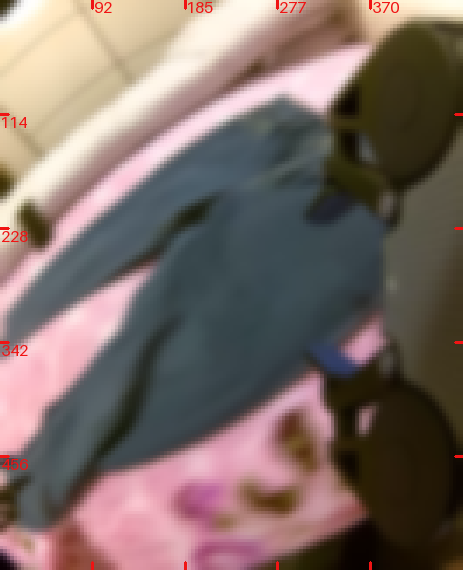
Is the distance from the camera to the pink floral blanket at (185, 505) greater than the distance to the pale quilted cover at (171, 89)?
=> No
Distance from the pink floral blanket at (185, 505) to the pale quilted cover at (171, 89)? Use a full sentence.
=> The Euclidean distance from the pale quilted cover at (171, 89) to the pink floral blanket at (185, 505) measures 0.842 m.
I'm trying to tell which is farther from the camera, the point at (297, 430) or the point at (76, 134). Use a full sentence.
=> Comparing the point at (76, 134) and the point at (297, 430), the more distant object is the point at (76, 134).
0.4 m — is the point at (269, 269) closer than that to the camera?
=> Yes
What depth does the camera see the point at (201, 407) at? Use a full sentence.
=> In this image, the depth of the point at (201, 407) is roughly 0.236 m.
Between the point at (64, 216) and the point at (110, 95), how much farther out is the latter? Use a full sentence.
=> The depth of the point at (110, 95) exceeds that of the point at (64, 216) by 0.584 m.
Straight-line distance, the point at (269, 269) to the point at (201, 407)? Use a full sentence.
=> distance from the point at (269, 269) to the point at (201, 407) is roughly 0.156 m
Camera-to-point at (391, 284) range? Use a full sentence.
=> From the look of it, the point at (391, 284) is 0.054 m from the camera.
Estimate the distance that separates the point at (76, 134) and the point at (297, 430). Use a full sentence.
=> The point at (297, 430) lies at a distance from the point at (76, 134) of about 1.066 m.
